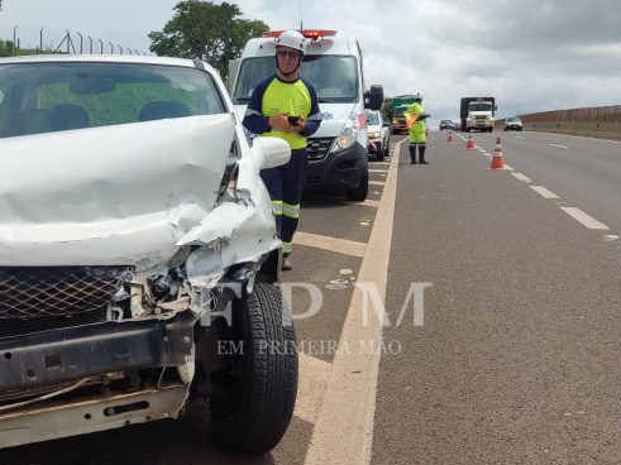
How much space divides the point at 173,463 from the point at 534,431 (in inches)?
60.8

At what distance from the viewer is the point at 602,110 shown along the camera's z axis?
52133 millimetres

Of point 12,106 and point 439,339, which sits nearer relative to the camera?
point 12,106

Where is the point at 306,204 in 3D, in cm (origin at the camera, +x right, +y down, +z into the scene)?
(-6, -40, 1031)

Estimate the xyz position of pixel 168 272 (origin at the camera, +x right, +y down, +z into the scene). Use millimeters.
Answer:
(-469, 132, 2418)

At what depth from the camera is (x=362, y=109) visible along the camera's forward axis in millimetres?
10182

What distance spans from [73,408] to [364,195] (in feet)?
27.1

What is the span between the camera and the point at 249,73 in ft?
34.7

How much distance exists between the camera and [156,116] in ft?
12.7

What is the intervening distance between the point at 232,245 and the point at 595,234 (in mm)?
6257

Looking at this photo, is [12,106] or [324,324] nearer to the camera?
[12,106]

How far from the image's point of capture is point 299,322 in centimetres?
475

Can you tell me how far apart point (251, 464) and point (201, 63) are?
2569 mm

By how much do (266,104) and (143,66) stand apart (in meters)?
1.85

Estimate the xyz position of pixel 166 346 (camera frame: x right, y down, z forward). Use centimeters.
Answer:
(-45, 36, 230)

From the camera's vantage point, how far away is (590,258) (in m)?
6.71

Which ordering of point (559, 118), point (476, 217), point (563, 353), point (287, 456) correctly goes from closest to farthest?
point (287, 456) → point (563, 353) → point (476, 217) → point (559, 118)

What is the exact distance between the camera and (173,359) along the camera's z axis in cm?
231

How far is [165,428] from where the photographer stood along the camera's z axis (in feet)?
10.6

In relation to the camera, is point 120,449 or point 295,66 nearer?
point 120,449

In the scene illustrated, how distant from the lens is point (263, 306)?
282 centimetres

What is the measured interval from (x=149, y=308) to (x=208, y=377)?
0.60 m

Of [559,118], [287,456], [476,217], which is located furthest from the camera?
[559,118]
